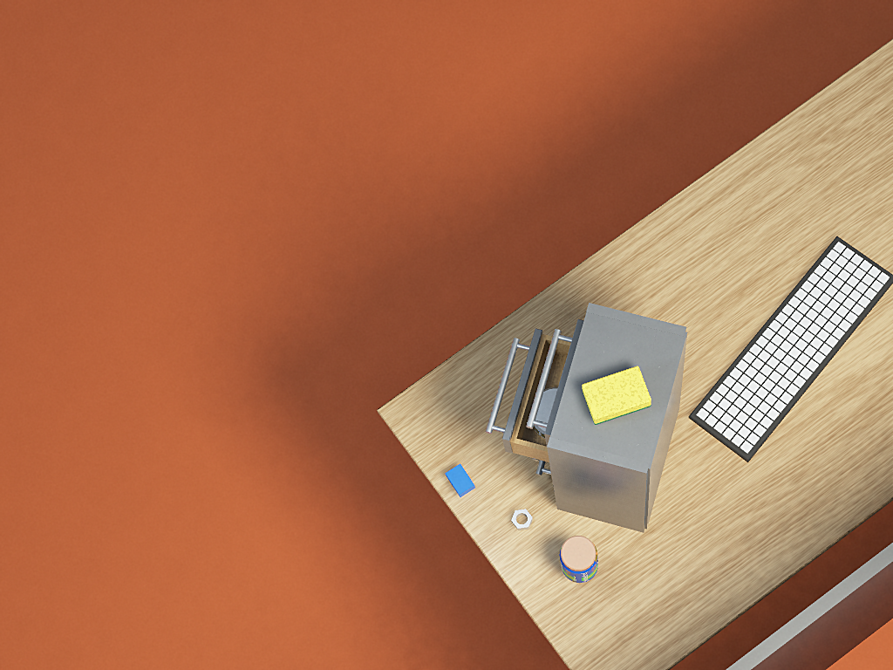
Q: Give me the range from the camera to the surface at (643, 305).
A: 3.11 meters
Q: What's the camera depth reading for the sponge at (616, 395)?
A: 2.59 meters
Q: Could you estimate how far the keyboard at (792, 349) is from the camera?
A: 3.04 meters
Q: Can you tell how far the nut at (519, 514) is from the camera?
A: 2.99 meters
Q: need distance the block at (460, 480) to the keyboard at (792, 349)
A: 0.63 meters
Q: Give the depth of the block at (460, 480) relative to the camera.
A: 3.01 meters
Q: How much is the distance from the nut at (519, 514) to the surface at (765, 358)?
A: 0.52 meters
